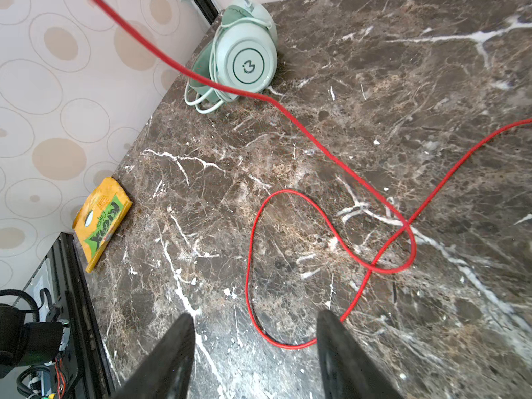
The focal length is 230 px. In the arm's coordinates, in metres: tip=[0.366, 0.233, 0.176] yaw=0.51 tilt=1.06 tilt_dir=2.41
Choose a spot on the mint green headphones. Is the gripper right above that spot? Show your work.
Mint green headphones: pixel (237, 60)
Going straight down, the gripper lands at: (339, 324)
Error right in the image ≈ -0.075 m
Error up in the image ≈ 0.342 m
Image right, in the arm's axes = (cos(yaw), sin(yaw)) = (cos(0.51), sin(0.51)) = (0.873, 0.488)
Image up, in the arm's axes = (-sin(yaw), cos(yaw)) = (-0.488, 0.873)
Move = error right × image right + error up × image up = -0.075 × (0.873, 0.488) + 0.342 × (-0.488, 0.873) = (-0.232, 0.262) m
Goal = tip + move = (0.366, 0.233) + (-0.232, 0.262) = (0.134, 0.495) m
Distance to move = √((-0.232)² + 0.262²) = 0.350 m
Lined up (within 0.02 m)? 0.350 ≥ 0.02, so no
